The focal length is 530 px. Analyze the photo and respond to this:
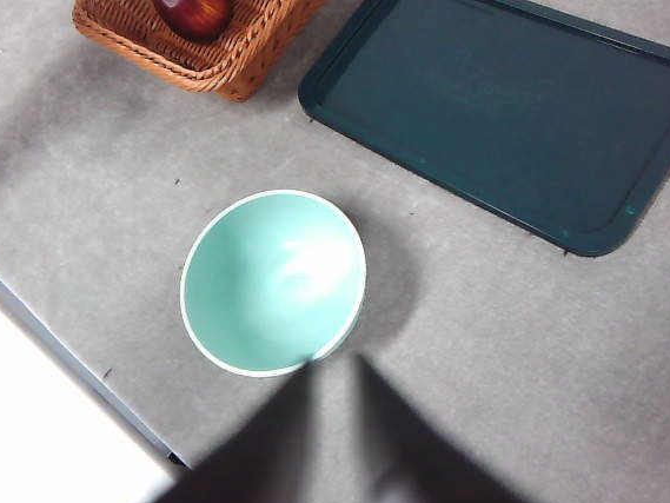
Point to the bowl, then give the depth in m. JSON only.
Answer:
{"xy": [273, 282], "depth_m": 0.381}

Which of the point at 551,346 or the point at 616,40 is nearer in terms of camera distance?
the point at 551,346

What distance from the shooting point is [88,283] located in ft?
1.390

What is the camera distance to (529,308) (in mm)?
336

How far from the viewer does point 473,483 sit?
7.3cm

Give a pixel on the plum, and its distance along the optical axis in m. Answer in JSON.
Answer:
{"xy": [191, 1], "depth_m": 0.436}

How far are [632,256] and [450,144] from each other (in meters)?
0.140

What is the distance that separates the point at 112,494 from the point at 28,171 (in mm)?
296

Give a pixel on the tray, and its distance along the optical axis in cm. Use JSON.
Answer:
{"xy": [501, 104], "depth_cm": 38.8}

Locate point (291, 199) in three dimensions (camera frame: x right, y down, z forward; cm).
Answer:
(-2.9, -3.4, 35.1)

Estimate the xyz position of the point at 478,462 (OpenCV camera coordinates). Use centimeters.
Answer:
(8.3, 12.2, 31.2)

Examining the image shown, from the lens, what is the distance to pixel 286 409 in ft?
0.310

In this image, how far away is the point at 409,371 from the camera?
340 millimetres

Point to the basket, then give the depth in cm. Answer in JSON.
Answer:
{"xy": [216, 78], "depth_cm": 38.7}

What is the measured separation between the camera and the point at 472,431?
0.319 metres

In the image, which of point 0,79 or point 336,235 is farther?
point 0,79

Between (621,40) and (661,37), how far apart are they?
0.029 metres

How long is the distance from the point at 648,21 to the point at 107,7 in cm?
44.0

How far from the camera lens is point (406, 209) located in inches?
14.99

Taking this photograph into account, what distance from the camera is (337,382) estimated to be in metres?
0.350

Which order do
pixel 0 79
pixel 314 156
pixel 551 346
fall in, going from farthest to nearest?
pixel 0 79 → pixel 314 156 → pixel 551 346
